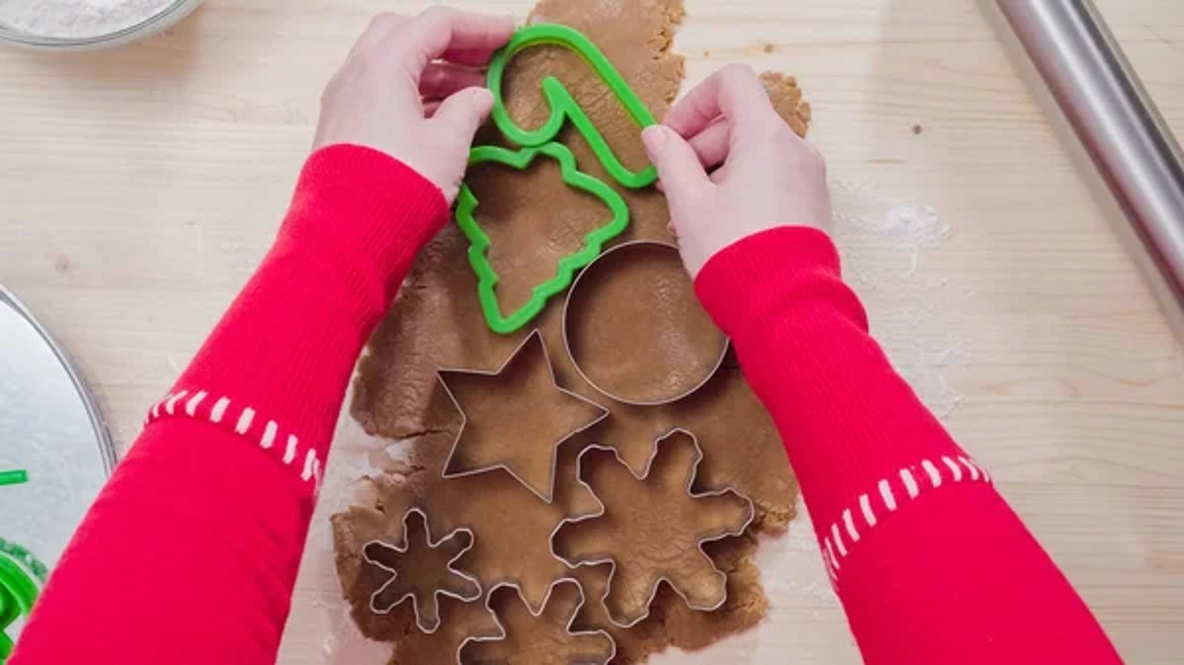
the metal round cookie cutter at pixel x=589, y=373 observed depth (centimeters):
73.3
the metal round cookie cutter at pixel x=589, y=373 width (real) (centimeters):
7.7
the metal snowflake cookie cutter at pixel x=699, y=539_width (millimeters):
94
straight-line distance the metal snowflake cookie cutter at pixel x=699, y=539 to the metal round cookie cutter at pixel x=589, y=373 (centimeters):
9.5
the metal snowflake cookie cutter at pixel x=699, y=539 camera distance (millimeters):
717
